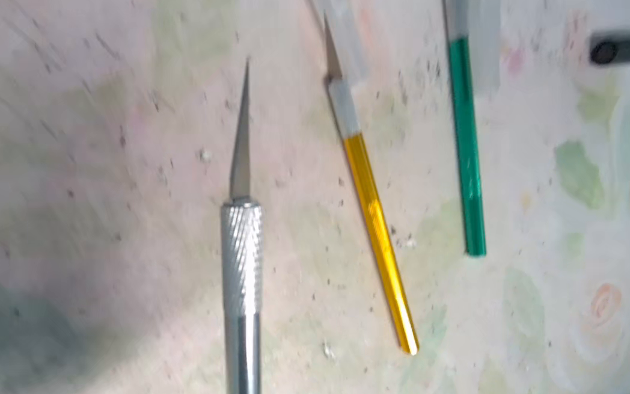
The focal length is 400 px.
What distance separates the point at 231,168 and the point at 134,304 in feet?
0.182

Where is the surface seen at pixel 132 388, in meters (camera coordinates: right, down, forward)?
(-0.061, 0.060, 0.121)

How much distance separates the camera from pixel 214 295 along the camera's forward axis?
0.456ft

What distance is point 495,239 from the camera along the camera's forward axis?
21.8 cm

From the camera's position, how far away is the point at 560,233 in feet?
0.802

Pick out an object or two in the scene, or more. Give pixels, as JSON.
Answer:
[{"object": "silver knife", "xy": [242, 275]}]

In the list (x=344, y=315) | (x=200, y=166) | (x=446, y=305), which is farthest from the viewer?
(x=446, y=305)

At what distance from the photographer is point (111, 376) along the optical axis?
11.8cm

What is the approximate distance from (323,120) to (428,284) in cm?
8.6

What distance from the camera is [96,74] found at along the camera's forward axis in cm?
12.2

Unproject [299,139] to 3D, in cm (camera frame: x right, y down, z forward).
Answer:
(-0.7, -2.0, 16.0)

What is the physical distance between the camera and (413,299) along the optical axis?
0.620ft

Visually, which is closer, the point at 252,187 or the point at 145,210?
the point at 145,210

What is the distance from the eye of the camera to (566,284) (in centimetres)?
24.7

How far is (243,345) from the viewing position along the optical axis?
76mm

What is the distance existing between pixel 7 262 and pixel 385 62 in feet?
0.514

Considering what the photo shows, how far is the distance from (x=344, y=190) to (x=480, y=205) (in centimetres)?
7.1

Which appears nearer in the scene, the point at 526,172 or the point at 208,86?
the point at 208,86
